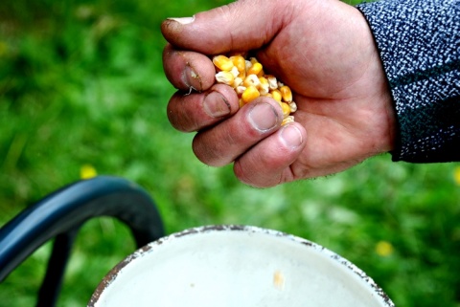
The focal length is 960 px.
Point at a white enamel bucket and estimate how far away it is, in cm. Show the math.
Pixel: (235, 274)
Endpoints: (111, 272), (390, 300)
Apparent size = sqrt((390 - 111)^2 + (300 - 272)^2) = 280 px
Actual size ≈ 15.5 cm
Distance from the camera = focal length * actual size / apparent size = 960 * 15.5 / 280 = 53.1 cm
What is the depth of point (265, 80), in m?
0.624
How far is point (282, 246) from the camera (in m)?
0.531
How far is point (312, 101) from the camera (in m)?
0.679
